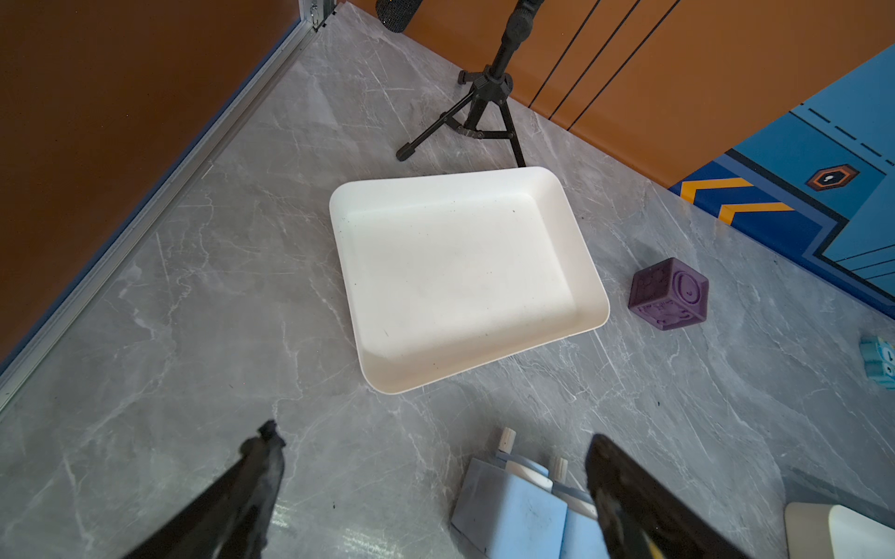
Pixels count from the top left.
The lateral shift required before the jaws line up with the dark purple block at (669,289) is 10.5 in right.
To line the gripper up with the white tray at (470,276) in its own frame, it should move 1.4 in right and 2.8 in down.
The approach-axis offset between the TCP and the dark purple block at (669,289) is 9.9 in.
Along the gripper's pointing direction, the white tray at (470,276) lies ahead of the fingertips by 9.8 in.
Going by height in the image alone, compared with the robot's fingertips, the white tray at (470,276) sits higher.
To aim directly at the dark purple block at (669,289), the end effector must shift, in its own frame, down.
